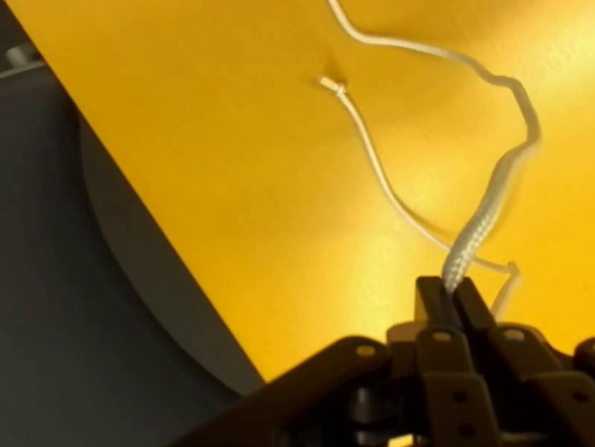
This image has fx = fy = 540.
the surface at x=197, y=99 distance from lens ... 515 millimetres.
the surface at x=15, y=419 distance from viewpoint ... 521 millimetres.
the surface at x=364, y=120 ↔ the surface at x=540, y=309 distance ... 239 millimetres.
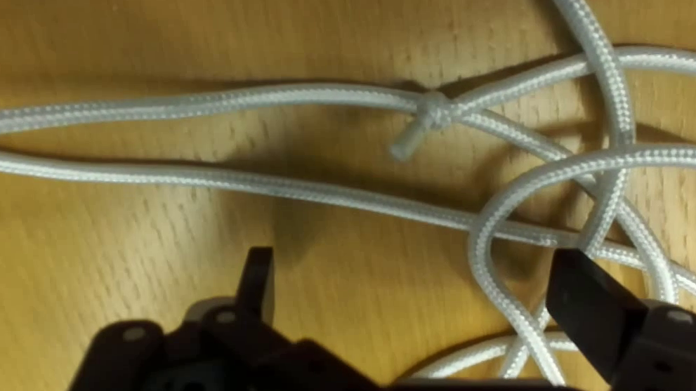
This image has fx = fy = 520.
the surface at x=275, y=370 distance from lens ... 89 millimetres.
the knot at x=434, y=111 distance from viewpoint ... 154 millimetres.
the knot at x=434, y=111 ↔ the surface at x=546, y=191 distance ... 48 millimetres.
